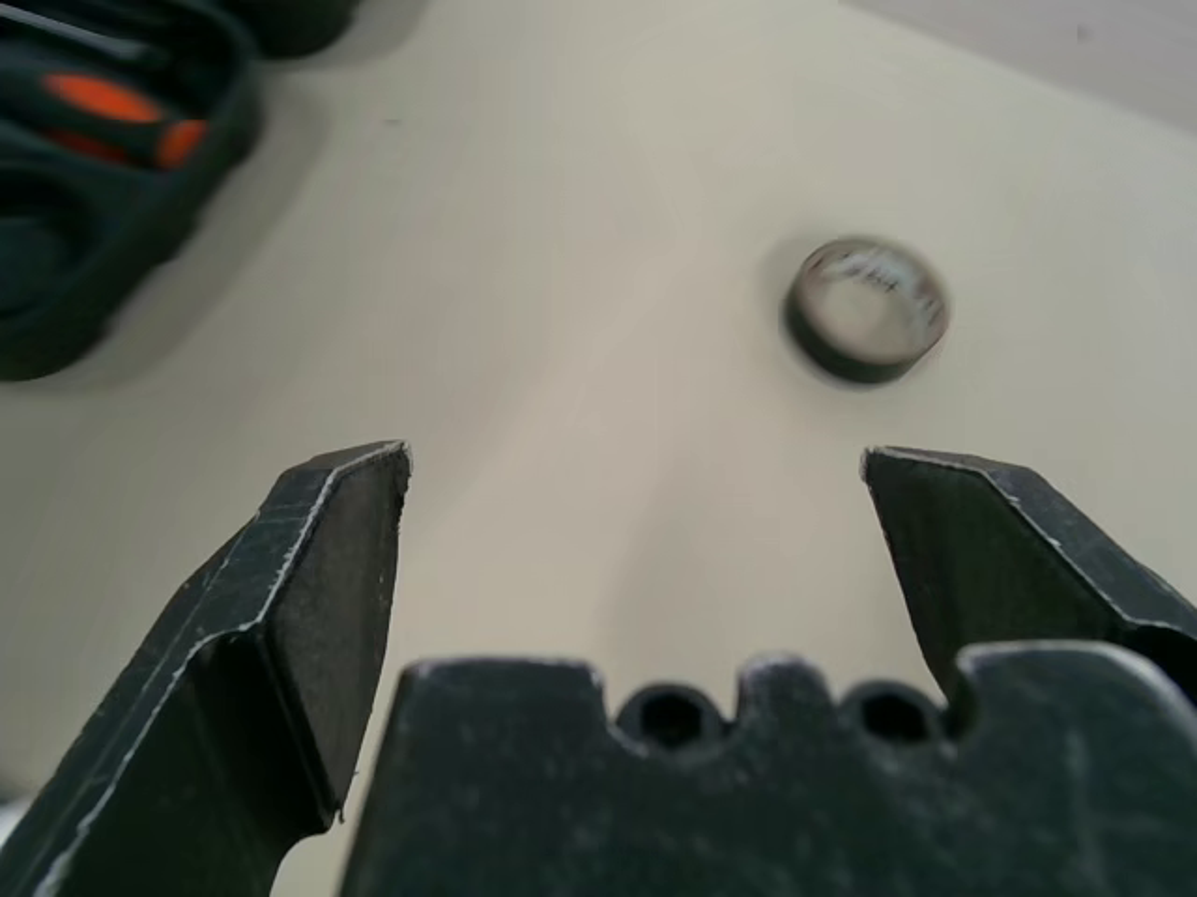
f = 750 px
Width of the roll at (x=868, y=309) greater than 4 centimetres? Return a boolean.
true
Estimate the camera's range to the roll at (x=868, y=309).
10.1 inches
